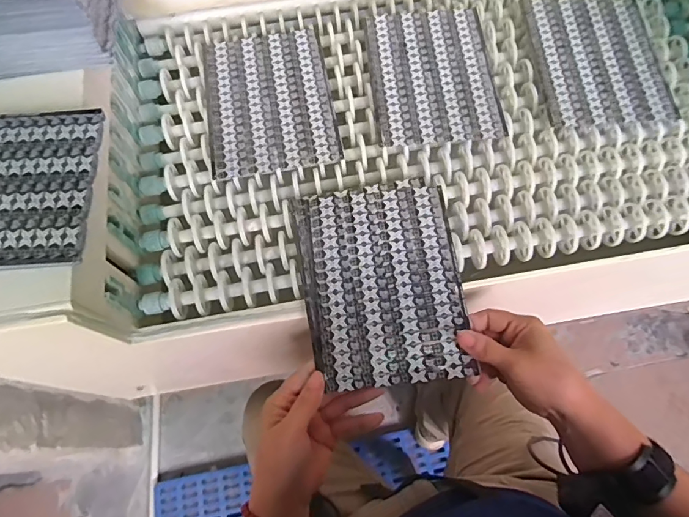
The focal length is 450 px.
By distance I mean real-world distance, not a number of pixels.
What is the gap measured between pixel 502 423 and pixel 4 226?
0.627m

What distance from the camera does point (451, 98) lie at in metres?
0.523

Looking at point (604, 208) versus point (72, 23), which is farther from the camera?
point (604, 208)

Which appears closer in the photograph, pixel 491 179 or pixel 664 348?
pixel 491 179

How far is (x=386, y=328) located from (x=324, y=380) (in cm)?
7.5

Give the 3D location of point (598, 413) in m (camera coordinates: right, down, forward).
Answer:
(0.214, 0.130, 0.377)

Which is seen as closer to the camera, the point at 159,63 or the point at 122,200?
the point at 122,200

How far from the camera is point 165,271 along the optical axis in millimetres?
463

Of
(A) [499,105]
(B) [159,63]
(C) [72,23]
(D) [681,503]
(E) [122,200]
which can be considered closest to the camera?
(D) [681,503]

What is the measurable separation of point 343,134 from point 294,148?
0.209ft

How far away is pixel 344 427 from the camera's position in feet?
1.369

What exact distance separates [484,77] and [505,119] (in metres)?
0.061

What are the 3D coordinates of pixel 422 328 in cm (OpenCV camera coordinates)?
(7.3, 6.5, 42.2)

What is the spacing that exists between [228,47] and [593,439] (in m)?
0.573

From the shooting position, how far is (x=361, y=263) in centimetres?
44.7

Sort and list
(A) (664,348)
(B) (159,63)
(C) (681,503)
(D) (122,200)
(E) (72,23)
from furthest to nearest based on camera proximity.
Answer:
(A) (664,348), (B) (159,63), (D) (122,200), (E) (72,23), (C) (681,503)

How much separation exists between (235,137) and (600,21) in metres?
0.470

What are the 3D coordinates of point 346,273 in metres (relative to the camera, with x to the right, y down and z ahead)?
(0.003, 0.014, 0.444)

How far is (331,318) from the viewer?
0.428 meters

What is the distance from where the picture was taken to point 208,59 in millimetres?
557

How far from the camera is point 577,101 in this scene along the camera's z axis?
515 millimetres

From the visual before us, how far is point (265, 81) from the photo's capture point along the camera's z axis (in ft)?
1.774

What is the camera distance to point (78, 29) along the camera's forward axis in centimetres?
40.4
